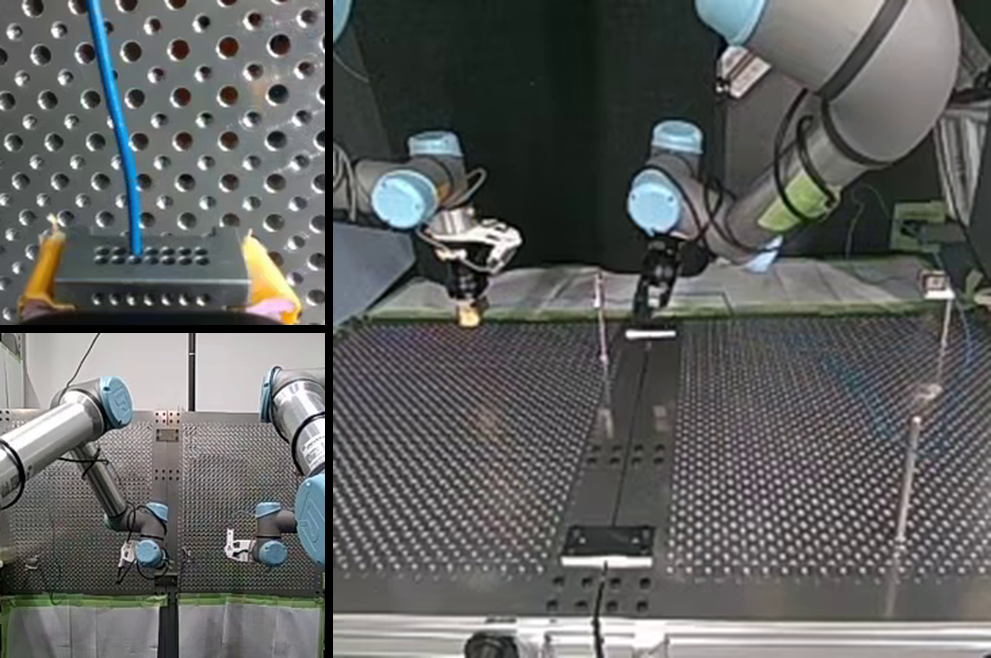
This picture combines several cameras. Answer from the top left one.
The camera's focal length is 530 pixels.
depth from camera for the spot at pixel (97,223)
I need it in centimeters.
The camera is 25.9 cm from the spot at pixel (97,223).
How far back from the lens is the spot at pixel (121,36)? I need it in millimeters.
Estimated at 222 mm.
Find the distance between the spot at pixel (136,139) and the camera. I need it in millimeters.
Close to 242 mm.
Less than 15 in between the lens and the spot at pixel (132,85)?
yes
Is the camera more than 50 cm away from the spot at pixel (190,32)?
no
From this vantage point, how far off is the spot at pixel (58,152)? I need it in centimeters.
Around 24.6 cm.
